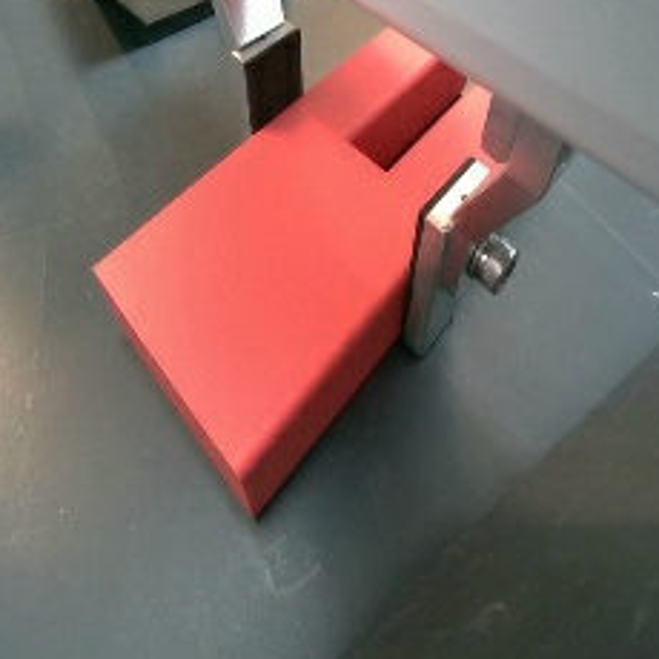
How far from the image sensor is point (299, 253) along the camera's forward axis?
0.419ft

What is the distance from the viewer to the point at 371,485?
0.386 feet

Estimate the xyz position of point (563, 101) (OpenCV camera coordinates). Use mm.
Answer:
(33, -24, 62)

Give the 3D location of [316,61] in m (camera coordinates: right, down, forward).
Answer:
(-0.006, -0.090, 0.198)

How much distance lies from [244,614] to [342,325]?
0.058 meters

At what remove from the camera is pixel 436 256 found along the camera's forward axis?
0.112 m

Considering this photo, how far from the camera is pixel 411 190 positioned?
0.452ft

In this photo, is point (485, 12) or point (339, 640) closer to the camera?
point (485, 12)

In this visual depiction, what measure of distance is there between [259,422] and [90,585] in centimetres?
5.1

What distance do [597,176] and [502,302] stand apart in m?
0.063

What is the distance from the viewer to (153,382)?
130 mm

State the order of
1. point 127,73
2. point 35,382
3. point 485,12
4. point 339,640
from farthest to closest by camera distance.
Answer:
point 127,73 > point 35,382 > point 339,640 > point 485,12

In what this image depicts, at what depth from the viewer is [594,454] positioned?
104mm

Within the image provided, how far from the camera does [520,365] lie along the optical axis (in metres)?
0.133

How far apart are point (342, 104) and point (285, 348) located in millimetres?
78

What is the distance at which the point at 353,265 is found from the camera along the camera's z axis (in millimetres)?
126

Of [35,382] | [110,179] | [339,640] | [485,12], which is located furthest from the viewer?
[110,179]

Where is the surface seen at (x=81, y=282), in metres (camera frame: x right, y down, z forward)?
(-0.082, -0.012, 0.146)

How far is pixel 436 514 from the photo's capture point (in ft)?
0.376

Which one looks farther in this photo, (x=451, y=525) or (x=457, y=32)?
(x=451, y=525)

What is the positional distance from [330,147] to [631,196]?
0.111m

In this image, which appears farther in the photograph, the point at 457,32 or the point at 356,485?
the point at 356,485

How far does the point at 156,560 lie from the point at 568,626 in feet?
0.295
